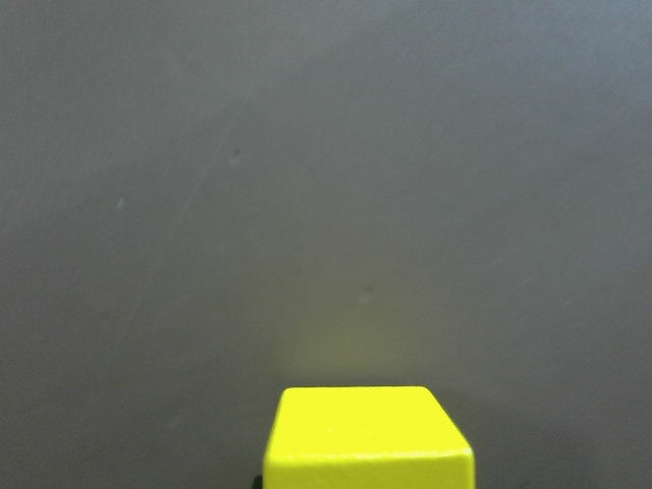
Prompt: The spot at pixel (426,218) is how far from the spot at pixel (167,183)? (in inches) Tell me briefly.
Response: Somewhere around 3.5 inches.

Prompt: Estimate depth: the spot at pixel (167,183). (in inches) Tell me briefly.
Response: 6.3 inches.

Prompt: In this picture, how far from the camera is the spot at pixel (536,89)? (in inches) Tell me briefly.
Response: 6.5 inches.

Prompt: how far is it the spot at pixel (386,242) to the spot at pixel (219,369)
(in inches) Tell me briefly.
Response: It's about 2.8 inches.

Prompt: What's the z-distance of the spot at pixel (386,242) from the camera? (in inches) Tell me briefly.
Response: Somewhere near 6.5 inches.

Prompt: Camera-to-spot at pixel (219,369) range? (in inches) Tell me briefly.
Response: Depth: 6.3 inches.

